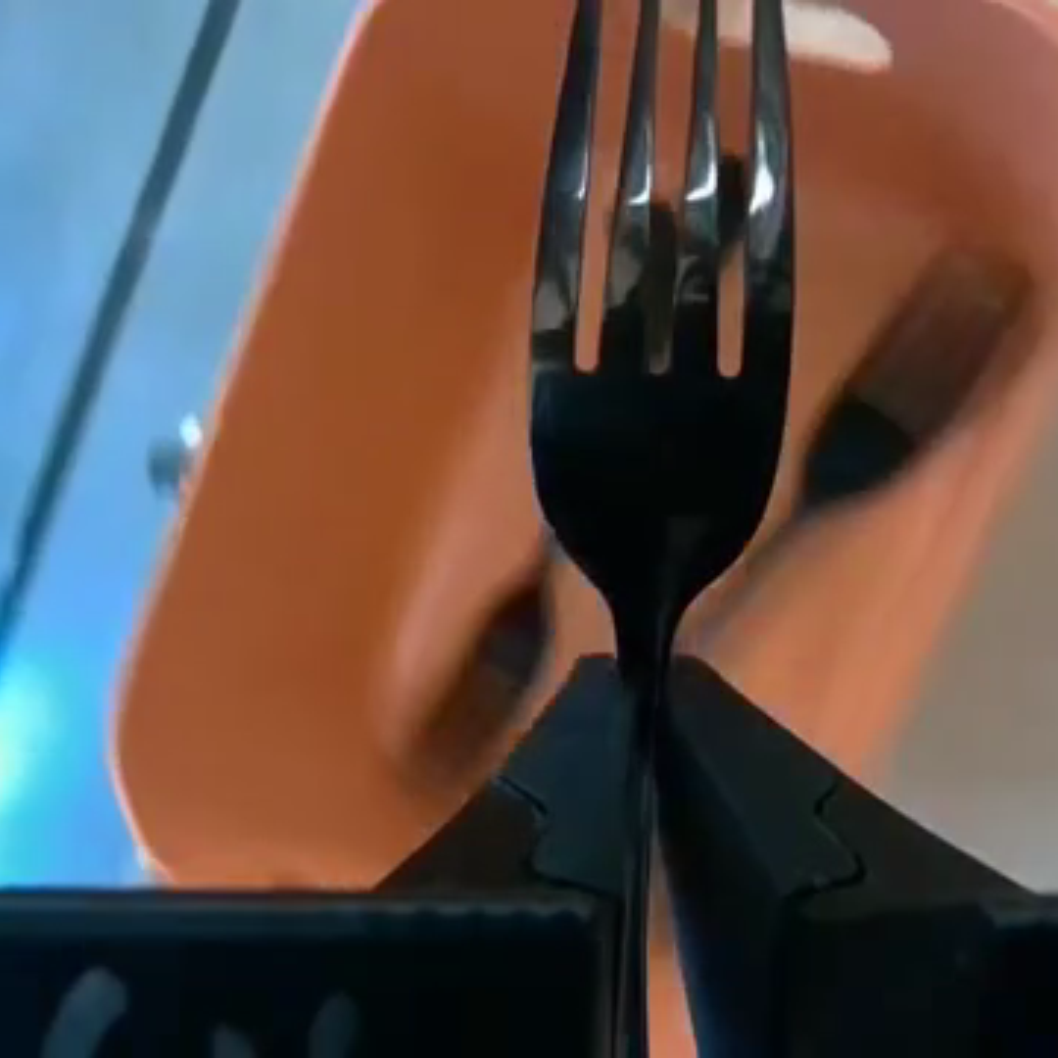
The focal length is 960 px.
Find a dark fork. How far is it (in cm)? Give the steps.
Location: (656, 436)
Edge pixels: (551, 527), (756, 527)
Size in the image = 756 - 551 = 205 px
True size: about 2.1 cm
Depth = focal length * true size / size in the image = 960 * 2.1 / 205 = 9.8 cm
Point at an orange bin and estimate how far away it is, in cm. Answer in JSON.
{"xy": [357, 548], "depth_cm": 24.6}
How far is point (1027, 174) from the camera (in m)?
0.166
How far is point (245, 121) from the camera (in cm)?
153.6
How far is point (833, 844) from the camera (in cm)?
6.4
